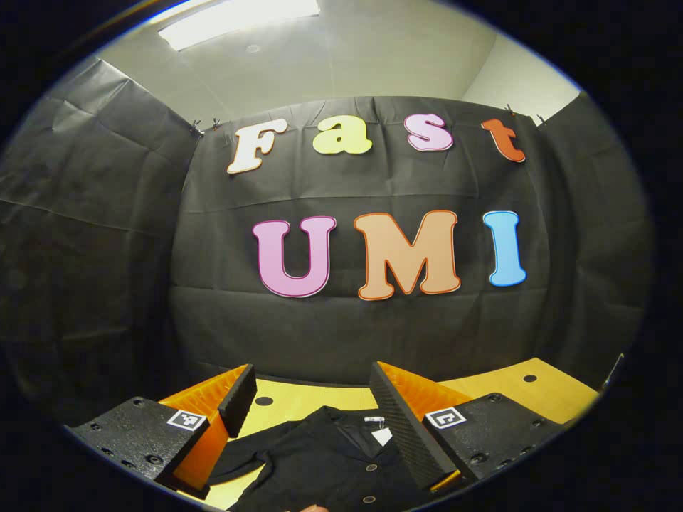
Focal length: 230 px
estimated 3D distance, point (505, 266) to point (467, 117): 69.2 centimetres
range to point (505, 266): 60.2 centimetres
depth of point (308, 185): 75.4 centimetres
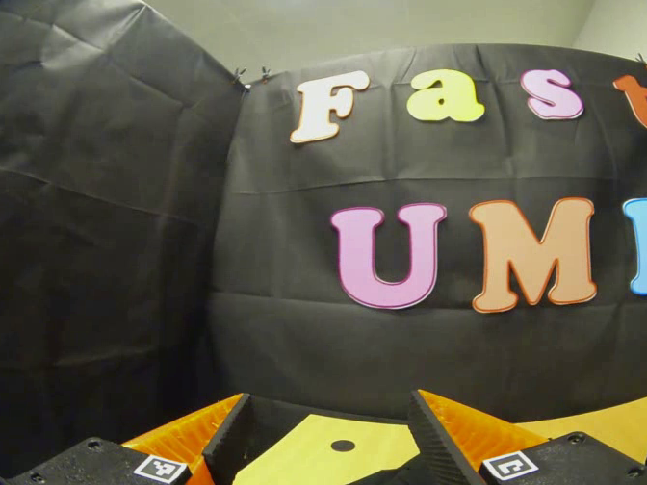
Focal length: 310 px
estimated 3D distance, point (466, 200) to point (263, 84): 97.2 centimetres
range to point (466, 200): 68.8 centimetres
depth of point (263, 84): 110.5 centimetres
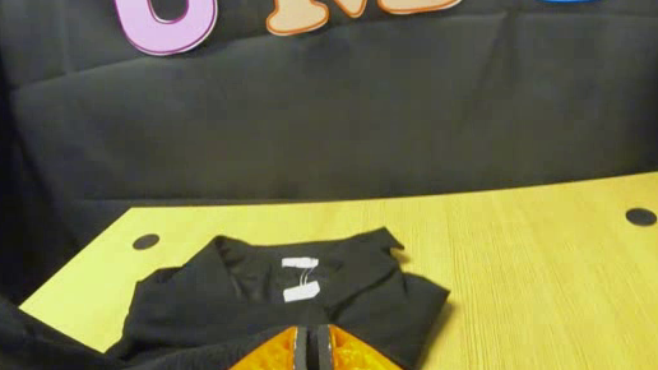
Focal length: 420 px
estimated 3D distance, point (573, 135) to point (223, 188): 70.7 centimetres
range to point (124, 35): 76.2 centimetres
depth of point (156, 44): 76.0 centimetres
